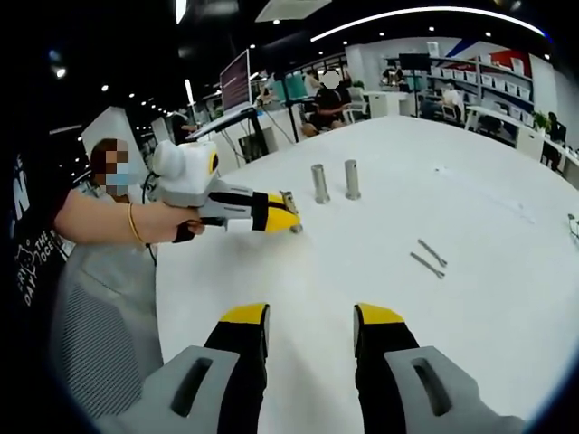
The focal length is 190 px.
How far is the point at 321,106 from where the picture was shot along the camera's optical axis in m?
2.02

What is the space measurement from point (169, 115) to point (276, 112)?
407.4cm

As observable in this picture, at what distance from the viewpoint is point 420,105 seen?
3027 millimetres

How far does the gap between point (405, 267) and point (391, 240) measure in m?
0.04

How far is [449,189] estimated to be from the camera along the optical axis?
27.9cm

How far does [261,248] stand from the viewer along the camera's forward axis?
0.891 ft

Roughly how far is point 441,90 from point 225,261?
5.61m

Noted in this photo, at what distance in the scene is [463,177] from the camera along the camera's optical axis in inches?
11.71

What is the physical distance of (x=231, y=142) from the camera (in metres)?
1.76

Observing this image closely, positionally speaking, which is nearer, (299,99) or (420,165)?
(420,165)

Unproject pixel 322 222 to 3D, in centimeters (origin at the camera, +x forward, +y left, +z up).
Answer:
(28.7, -3.2, -0.3)

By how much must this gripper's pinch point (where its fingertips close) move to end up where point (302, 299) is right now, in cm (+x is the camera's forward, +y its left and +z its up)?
(6.8, 0.3, -2.3)

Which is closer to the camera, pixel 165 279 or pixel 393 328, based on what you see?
pixel 393 328

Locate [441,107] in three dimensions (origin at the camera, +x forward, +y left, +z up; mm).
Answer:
(2668, -2927, 2385)

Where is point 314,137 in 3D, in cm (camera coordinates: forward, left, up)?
(67.3, -4.9, 31.2)

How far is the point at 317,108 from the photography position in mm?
2055

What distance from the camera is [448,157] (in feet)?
1.24

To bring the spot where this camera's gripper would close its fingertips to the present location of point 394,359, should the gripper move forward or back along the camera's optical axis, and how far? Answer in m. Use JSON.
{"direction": "back", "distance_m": 0.076}

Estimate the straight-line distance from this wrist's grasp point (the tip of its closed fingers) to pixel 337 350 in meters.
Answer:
0.07

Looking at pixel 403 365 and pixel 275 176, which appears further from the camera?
pixel 275 176

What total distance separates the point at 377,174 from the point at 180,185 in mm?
352

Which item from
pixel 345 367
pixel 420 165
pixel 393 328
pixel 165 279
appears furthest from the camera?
pixel 420 165

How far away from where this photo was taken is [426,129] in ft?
1.94

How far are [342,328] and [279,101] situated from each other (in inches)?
81.59

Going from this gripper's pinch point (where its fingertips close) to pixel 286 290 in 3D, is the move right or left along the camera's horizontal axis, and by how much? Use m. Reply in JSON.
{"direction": "left", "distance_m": 0.021}

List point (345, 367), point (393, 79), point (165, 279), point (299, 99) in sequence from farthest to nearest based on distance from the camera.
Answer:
point (393, 79) > point (299, 99) > point (165, 279) > point (345, 367)

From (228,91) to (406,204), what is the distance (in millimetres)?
869
